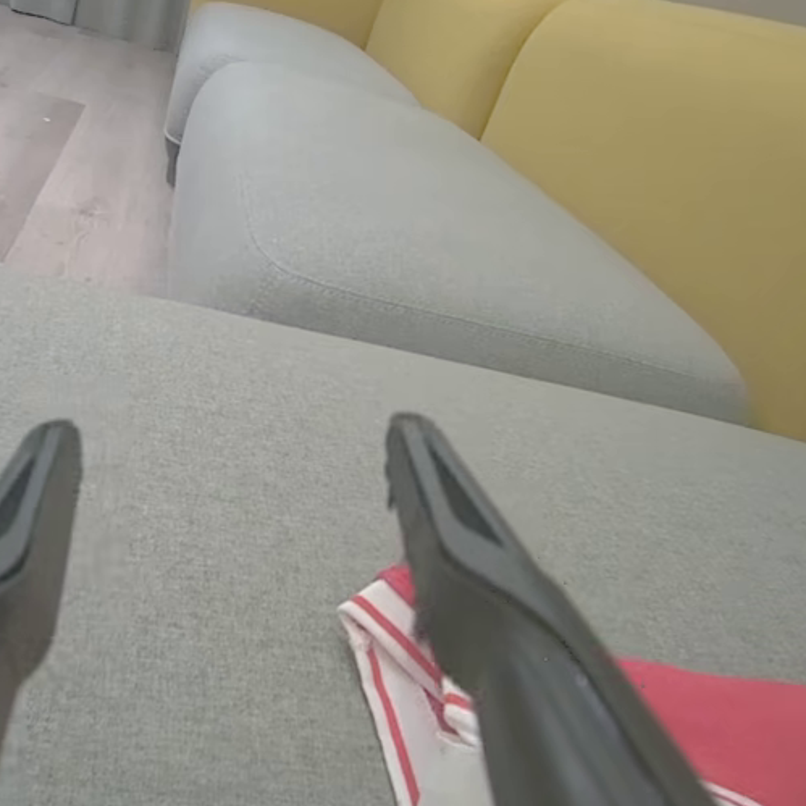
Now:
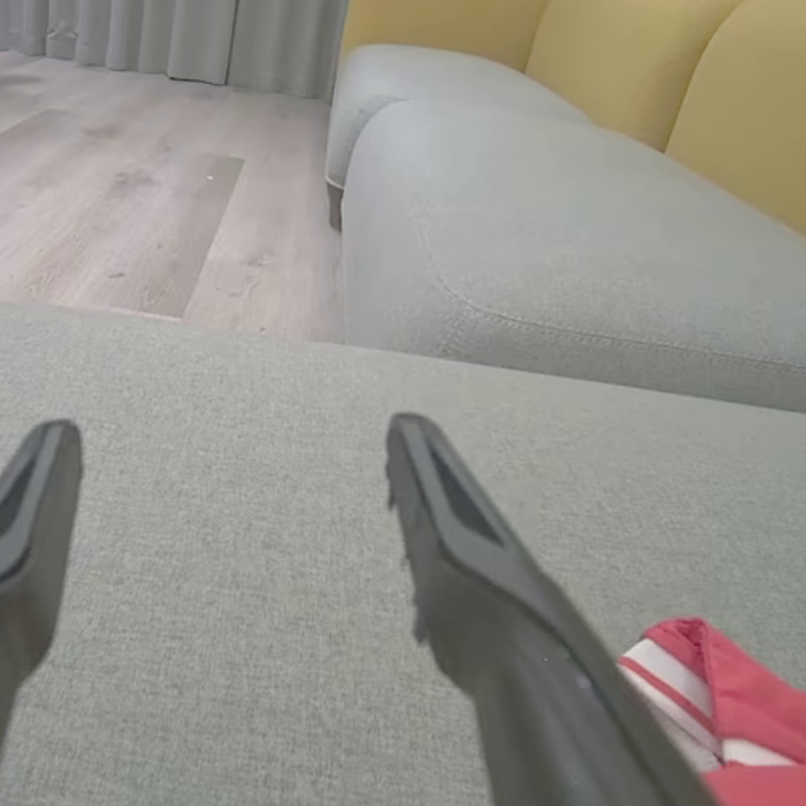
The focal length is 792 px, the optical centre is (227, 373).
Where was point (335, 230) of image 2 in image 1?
[169, 185]
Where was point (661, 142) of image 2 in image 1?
[477, 130]
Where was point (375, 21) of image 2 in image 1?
out of view
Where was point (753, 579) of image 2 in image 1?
hidden
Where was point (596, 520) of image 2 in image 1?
[352, 474]
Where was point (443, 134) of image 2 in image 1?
[275, 98]
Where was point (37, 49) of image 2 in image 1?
out of view
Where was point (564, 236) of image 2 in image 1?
[373, 207]
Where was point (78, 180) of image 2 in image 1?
out of view
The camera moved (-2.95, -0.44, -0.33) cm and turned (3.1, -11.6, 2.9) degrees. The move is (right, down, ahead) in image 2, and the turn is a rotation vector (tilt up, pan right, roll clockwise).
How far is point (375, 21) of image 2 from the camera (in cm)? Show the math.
Same point in image 1: out of view, so can't triangulate
Depth ≈ 278.0 cm
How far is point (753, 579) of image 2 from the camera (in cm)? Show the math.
Same point in image 1: hidden, so can't triangulate
Depth ≈ 31.3 cm
